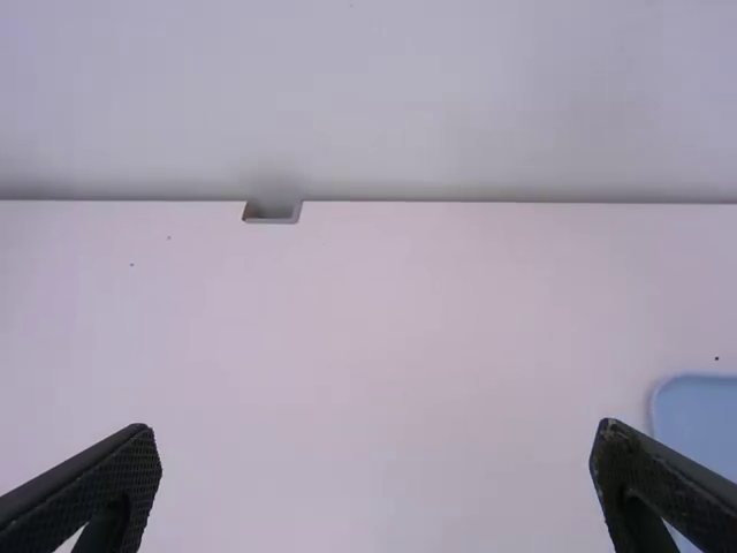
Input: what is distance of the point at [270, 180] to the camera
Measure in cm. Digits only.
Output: 51.2
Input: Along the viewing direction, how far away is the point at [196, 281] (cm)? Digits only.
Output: 46.2
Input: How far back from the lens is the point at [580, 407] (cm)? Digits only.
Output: 35.4
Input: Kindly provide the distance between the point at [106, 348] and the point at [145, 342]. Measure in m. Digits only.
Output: 0.039
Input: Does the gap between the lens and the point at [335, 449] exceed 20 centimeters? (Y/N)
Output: Y
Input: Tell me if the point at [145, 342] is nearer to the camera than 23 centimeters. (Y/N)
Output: N
